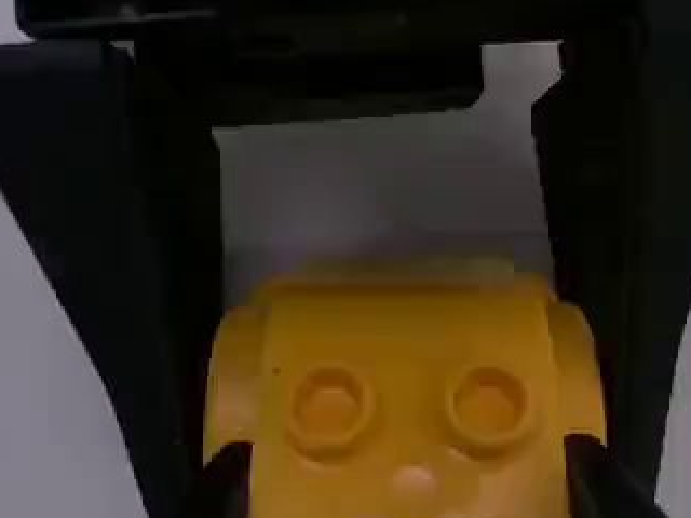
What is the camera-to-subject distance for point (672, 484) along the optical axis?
0.136 m

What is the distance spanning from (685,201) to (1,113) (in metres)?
0.081

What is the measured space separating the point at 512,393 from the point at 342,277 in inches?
1.04

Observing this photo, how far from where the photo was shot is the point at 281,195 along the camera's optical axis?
0.560ft

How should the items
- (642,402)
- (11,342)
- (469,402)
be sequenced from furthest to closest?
(11,342) → (642,402) → (469,402)

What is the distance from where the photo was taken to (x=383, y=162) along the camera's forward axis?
6.81 inches

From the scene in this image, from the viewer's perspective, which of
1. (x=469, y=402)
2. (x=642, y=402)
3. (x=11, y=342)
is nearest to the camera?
(x=469, y=402)

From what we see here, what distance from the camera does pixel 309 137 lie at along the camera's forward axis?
17.8cm

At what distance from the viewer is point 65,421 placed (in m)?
0.150

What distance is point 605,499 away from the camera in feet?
0.251

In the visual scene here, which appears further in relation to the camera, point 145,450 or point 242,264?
point 242,264

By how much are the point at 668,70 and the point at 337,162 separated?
0.290 ft

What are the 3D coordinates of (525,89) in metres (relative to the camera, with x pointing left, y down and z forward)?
(-0.039, -0.037, 0.180)

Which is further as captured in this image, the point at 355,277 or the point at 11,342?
the point at 11,342

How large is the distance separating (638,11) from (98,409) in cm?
10.9

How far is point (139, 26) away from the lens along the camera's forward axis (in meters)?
0.098

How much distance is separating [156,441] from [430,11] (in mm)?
64

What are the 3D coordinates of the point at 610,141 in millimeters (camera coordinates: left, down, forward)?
(-34, -15, 106)

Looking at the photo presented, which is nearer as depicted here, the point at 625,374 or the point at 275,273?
the point at 625,374

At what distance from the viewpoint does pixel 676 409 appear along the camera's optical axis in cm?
14.2

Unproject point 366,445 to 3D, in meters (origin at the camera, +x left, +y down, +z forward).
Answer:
(-0.002, 0.019, 0.088)

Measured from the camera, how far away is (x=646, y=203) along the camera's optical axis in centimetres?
10.1
